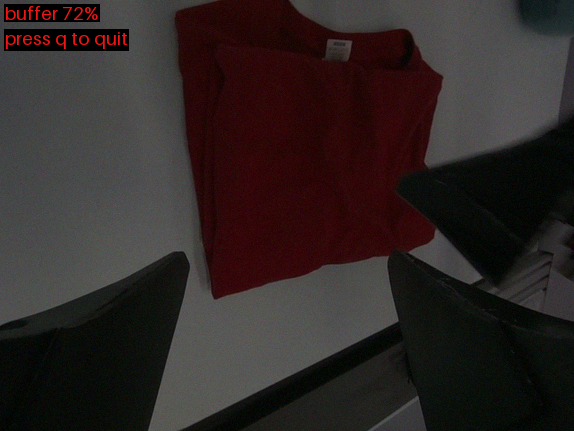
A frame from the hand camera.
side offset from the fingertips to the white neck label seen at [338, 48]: Right: 48 mm
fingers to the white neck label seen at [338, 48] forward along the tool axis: 239 mm
